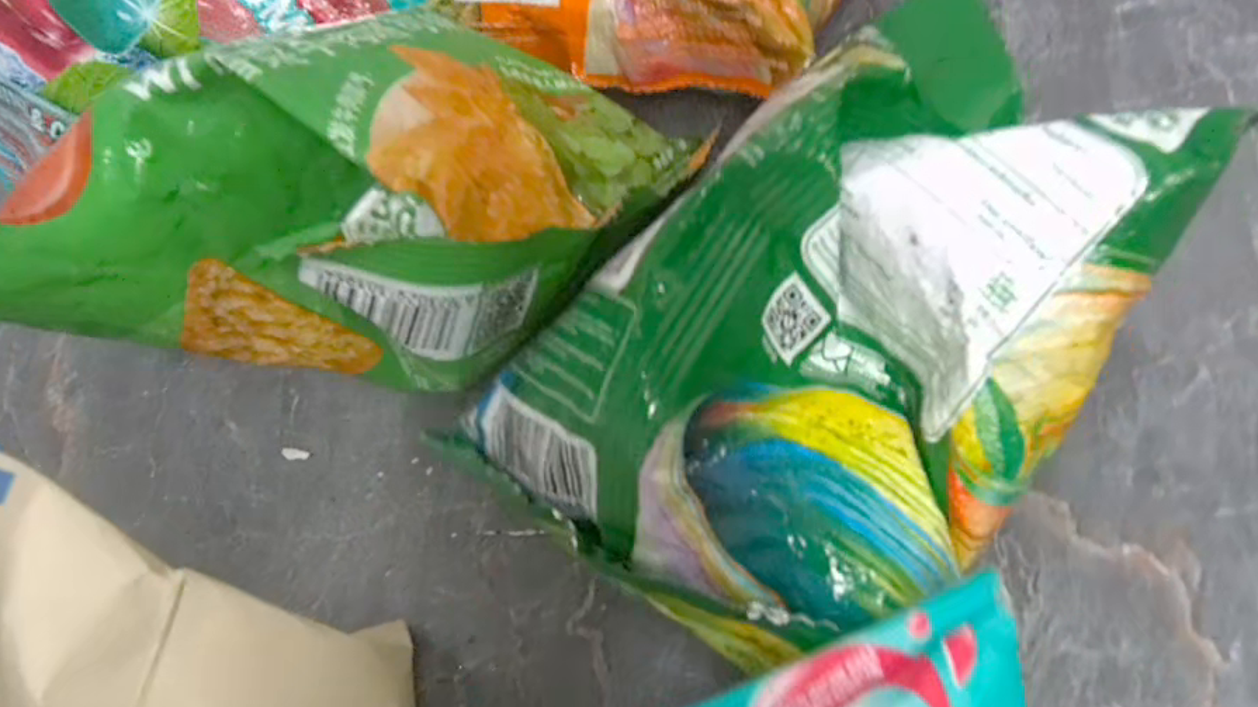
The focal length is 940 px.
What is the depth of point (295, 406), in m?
0.249
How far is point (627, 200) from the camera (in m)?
0.212
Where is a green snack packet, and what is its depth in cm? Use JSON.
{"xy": [352, 197], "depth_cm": 16.2}
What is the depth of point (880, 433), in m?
0.157
